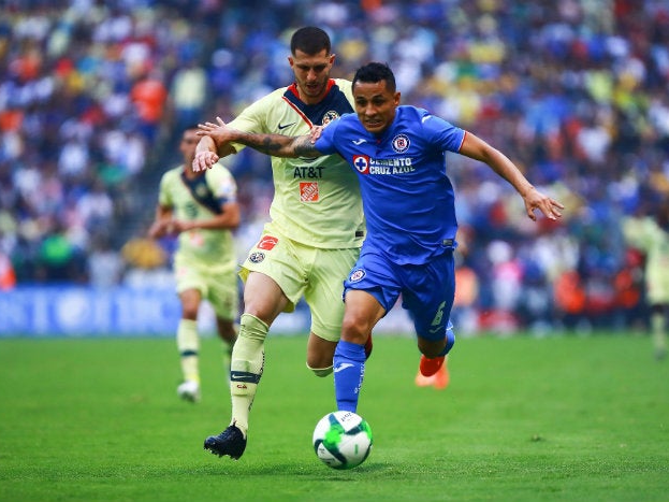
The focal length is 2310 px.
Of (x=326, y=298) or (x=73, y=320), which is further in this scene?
(x=73, y=320)

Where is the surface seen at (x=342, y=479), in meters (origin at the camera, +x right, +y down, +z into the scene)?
(0.05, 1.50, 15.21)

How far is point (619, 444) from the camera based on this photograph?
1883 centimetres

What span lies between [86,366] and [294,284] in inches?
815

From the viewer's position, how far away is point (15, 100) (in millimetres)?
67106

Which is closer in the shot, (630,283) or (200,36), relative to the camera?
(630,283)

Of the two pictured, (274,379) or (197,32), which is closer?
(274,379)

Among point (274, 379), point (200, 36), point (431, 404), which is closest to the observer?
point (431, 404)

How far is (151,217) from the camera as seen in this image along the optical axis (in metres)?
62.6

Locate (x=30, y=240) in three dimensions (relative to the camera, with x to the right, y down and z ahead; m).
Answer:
(-7.88, -0.28, 60.01)

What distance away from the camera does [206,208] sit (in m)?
28.6

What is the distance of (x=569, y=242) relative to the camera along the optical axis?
56.6 metres

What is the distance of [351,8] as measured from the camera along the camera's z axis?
68314 millimetres

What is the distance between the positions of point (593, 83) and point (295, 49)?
45448 mm

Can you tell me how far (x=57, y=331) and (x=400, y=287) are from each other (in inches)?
1579

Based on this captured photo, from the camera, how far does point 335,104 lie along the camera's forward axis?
18344 millimetres

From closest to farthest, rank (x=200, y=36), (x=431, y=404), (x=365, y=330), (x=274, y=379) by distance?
(x=365, y=330) → (x=431, y=404) → (x=274, y=379) → (x=200, y=36)

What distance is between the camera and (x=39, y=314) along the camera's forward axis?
5655 centimetres

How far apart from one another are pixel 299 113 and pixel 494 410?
747 cm

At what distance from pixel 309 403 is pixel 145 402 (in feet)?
6.50

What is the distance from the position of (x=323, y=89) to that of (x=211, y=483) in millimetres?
4283

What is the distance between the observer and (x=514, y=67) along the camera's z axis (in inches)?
2502

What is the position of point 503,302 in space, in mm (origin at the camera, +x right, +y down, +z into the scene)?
(4092, 1251, 56196)
